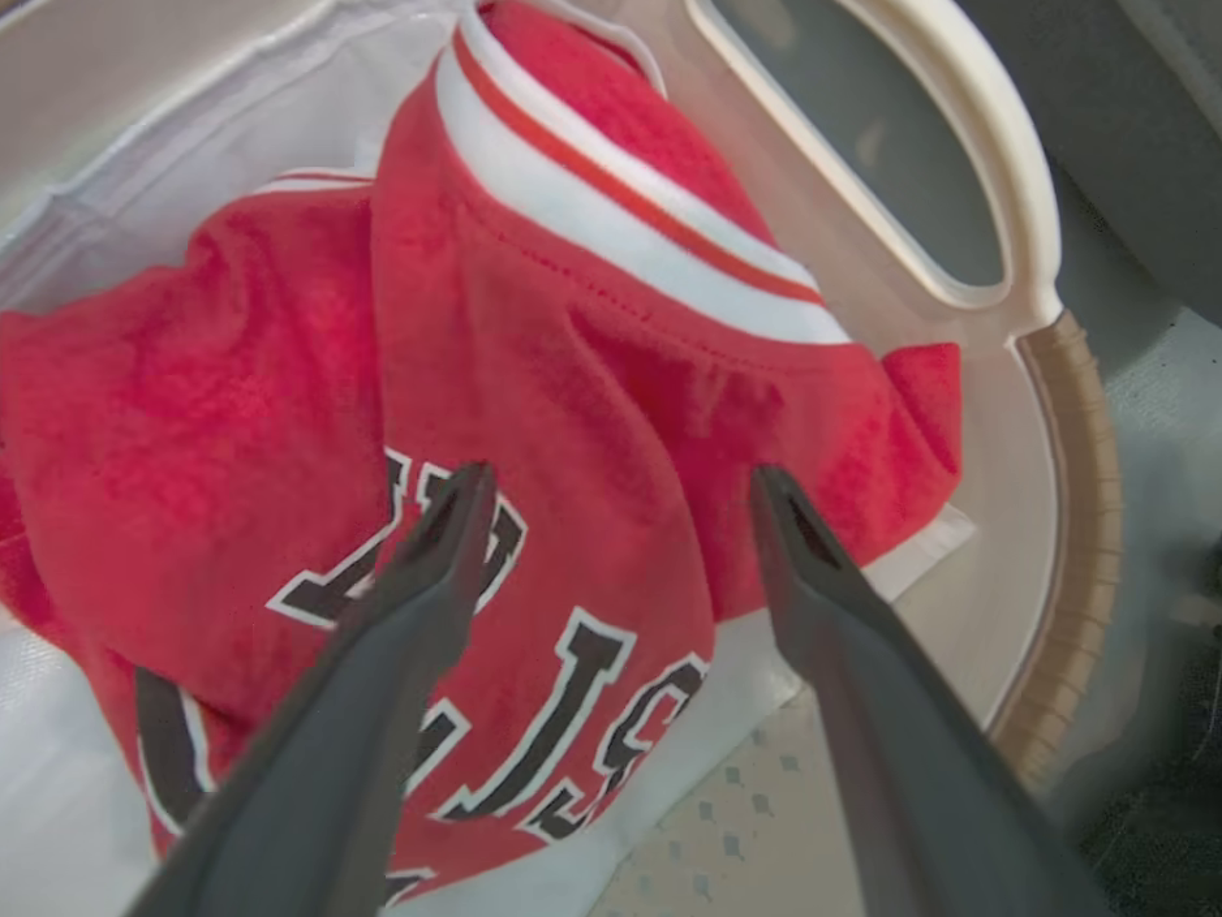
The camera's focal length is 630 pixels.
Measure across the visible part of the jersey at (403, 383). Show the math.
Physical span ~ 15.0 cm
Opposite edges: (264, 189), (658, 738)
Span in pixels = sqrt((658 - 264)**2 + (738 - 189)**2) = 676 px
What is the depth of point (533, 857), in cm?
17.5
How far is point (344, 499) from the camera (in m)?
0.146
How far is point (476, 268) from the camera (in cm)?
10.5
